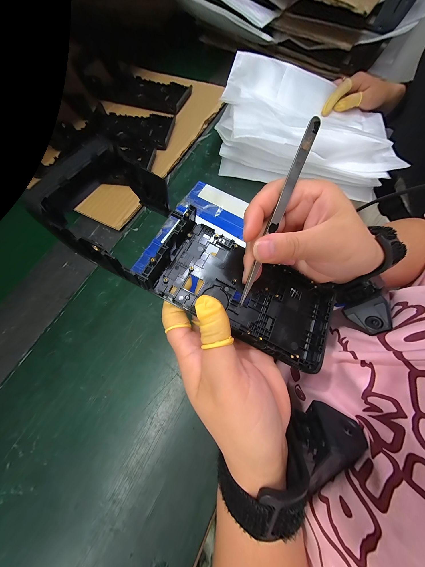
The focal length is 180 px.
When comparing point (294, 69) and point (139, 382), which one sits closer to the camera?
point (139, 382)

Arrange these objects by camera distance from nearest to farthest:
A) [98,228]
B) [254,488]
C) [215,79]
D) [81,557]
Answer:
[254,488] < [81,557] < [98,228] < [215,79]

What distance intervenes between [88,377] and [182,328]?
0.547 ft

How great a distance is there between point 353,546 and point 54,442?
0.864 feet

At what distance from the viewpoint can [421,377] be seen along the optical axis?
127mm

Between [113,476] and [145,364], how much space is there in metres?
0.107

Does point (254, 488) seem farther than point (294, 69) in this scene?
No

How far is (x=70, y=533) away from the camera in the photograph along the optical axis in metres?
0.169

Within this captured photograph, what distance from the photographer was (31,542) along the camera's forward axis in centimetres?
16.7

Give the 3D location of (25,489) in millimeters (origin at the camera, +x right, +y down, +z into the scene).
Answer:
(-187, 205, 179)

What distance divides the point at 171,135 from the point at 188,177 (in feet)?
0.306

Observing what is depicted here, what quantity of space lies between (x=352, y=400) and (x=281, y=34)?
64.8 cm

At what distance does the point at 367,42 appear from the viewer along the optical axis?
35.6cm

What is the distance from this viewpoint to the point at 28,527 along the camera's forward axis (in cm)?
17.1

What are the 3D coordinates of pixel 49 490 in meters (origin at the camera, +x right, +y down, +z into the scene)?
(-0.163, 0.207, 0.180)

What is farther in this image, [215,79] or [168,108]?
[215,79]

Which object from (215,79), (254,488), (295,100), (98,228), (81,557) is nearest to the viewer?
(254,488)

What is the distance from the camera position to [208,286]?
14.7 cm

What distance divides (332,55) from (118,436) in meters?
0.760

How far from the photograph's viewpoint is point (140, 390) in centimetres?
20.8

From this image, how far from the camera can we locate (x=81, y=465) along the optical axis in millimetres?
187

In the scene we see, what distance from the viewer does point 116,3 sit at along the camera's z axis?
0.446m

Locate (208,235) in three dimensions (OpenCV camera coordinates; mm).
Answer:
(-4, -44, 166)
